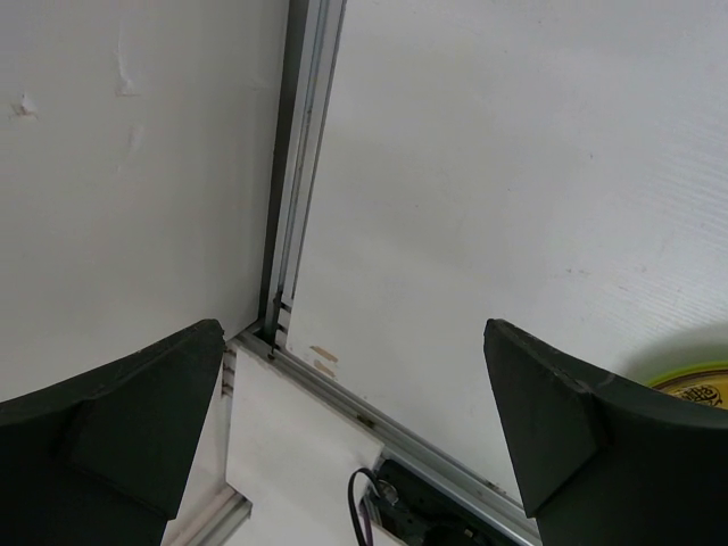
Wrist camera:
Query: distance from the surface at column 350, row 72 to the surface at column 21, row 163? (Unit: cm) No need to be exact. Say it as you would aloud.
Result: twenty centimetres
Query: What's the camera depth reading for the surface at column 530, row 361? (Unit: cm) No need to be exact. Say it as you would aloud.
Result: ten centimetres
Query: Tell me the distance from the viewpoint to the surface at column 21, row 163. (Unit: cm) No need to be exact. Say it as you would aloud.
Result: twenty-four centimetres
